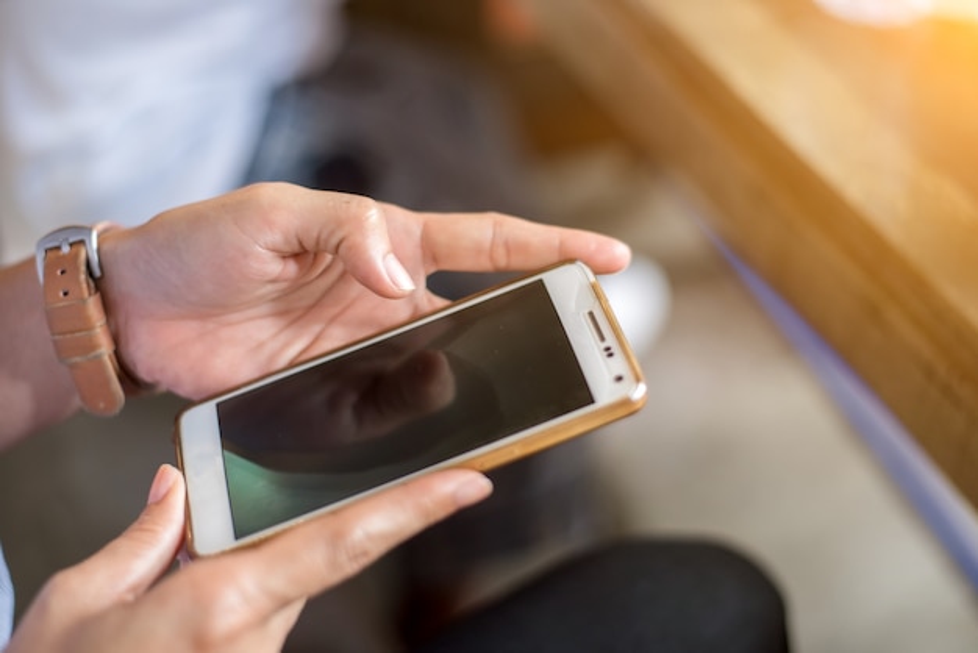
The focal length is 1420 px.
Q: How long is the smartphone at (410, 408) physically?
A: Approx. 135 millimeters
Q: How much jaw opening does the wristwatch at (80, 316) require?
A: Approx. 18 millimeters
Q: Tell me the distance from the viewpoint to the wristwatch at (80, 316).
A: Approx. 436 millimeters
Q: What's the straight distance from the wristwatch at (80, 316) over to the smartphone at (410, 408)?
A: Approx. 107 millimeters
